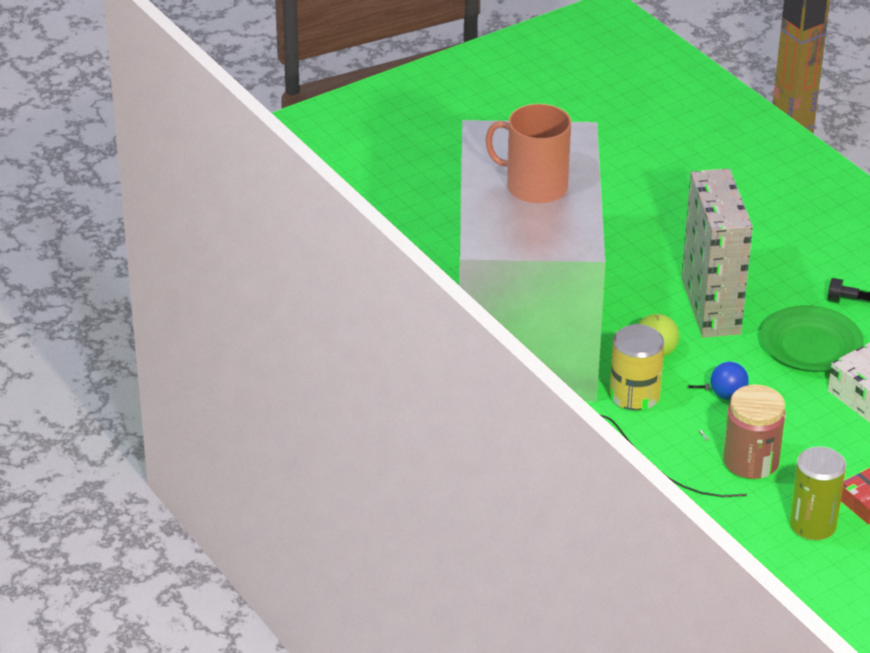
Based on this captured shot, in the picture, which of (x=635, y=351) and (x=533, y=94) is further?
(x=533, y=94)

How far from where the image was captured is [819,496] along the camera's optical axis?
3.39 meters

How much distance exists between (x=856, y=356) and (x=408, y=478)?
685 mm

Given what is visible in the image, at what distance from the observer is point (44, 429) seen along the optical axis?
470.3 centimetres

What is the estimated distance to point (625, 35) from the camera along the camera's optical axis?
4438 mm

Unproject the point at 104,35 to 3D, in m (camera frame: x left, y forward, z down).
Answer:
(0.765, 5.764, -0.673)

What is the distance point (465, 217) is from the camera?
358.3 centimetres

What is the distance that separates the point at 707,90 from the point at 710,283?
68.1 centimetres

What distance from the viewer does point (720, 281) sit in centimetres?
371.8

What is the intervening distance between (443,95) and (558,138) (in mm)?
767

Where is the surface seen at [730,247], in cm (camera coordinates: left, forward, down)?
(-43.5, 367.8, -11.7)

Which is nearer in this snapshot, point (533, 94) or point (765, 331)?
point (765, 331)

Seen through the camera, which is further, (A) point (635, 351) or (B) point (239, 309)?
(B) point (239, 309)

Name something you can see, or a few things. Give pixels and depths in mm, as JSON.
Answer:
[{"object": "jar", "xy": [754, 432], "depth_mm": 3478}, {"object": "box", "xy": [716, 252], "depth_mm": 3682}]

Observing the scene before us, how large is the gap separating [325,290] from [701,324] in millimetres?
591

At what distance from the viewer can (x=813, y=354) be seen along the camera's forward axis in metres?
3.75

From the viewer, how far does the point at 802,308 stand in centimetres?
381.3

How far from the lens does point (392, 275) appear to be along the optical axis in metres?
3.40
